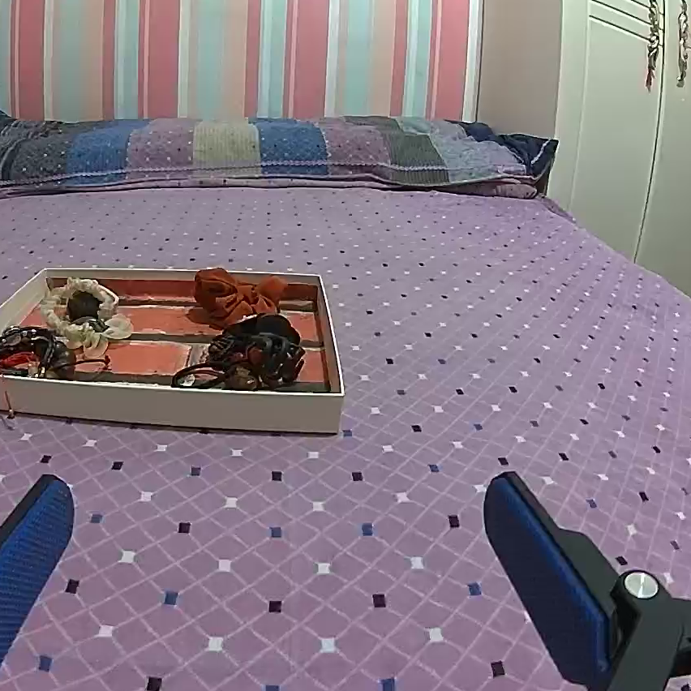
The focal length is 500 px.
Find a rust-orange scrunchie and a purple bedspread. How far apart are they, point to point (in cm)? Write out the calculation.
Rust-orange scrunchie: at (226, 300), depth ≈ 49.7 cm
Purple bedspread: at (497, 340), depth ≈ 49.7 cm
Gap across the image ≈ 28.8 cm
Depth gap = 49.7 - 49.7 = 0.0 cm
Straight-line distance = √(gap across the image² + depth gap²) = √(28.8² + 0.0²) = 28.8 cm
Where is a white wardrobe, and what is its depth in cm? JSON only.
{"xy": [650, 102], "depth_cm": 106.4}
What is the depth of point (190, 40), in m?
1.564
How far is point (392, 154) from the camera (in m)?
1.215
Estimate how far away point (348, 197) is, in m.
1.086
